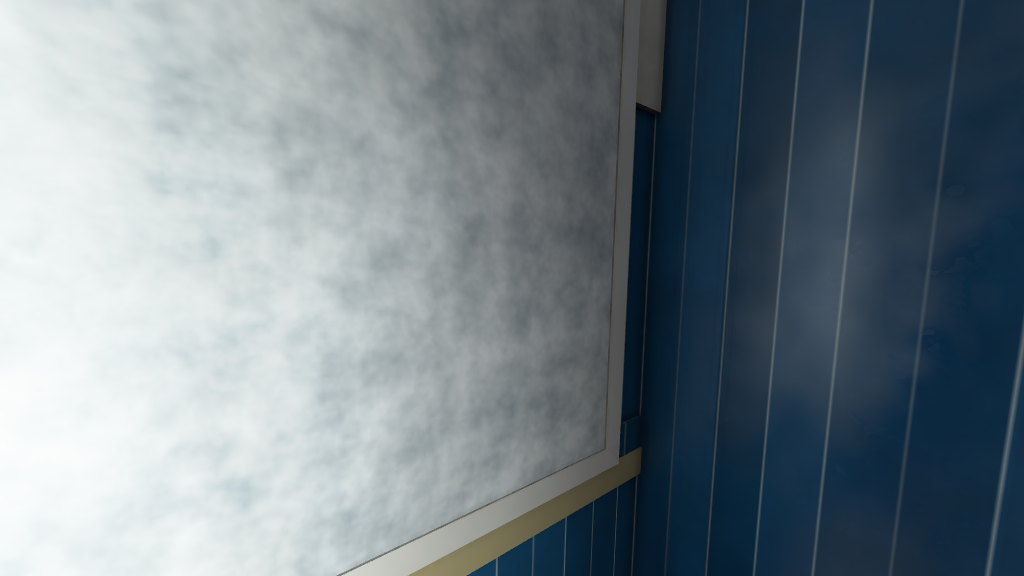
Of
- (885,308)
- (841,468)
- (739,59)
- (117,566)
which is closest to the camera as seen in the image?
(117,566)

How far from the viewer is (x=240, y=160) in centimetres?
39.4

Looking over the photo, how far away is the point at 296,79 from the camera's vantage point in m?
0.418

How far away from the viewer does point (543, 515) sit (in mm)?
738

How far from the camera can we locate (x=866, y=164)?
586 mm

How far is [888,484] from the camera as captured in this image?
0.583 metres

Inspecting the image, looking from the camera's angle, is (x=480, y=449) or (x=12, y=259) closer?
(x=12, y=259)

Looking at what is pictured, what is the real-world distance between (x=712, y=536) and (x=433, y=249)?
0.845 metres

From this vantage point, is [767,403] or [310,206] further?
[767,403]

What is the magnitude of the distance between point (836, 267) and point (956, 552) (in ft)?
1.407

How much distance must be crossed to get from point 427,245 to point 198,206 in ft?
0.819

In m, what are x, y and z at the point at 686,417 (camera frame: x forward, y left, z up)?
(0.838, -0.391, -0.290)

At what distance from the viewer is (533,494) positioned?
27.46 inches

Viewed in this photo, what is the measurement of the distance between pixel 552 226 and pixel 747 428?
556 mm

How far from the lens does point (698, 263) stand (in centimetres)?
80.1

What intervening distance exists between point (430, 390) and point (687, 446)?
623mm

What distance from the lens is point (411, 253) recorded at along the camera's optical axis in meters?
0.517

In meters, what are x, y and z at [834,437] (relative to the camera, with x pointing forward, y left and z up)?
(0.633, -0.545, -0.253)

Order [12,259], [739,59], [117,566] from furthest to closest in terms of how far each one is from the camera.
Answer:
[739,59]
[117,566]
[12,259]

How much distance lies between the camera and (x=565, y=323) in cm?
71.5

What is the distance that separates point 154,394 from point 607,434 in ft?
2.470

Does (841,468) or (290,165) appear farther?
(841,468)

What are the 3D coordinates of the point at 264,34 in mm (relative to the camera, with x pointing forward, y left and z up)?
(397, 262, 269)
